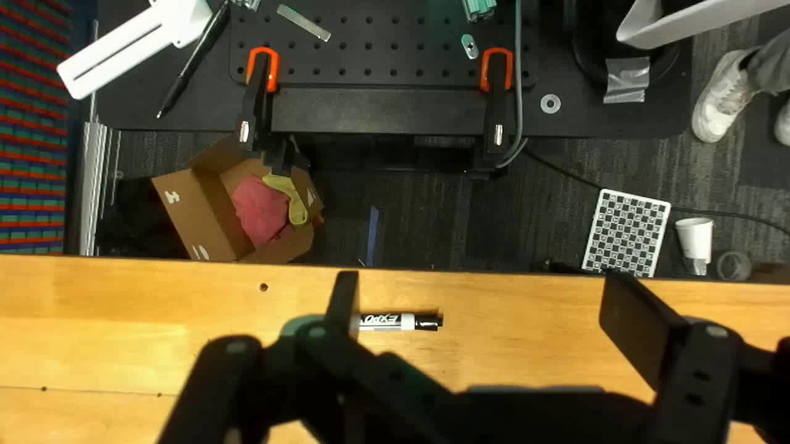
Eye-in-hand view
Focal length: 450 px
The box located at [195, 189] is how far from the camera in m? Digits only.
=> 1.095
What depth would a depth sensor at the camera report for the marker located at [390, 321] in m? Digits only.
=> 0.455
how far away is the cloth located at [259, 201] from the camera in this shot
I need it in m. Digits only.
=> 1.218
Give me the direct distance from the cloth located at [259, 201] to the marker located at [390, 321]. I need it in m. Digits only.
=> 0.860
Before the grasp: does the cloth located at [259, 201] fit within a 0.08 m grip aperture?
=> no
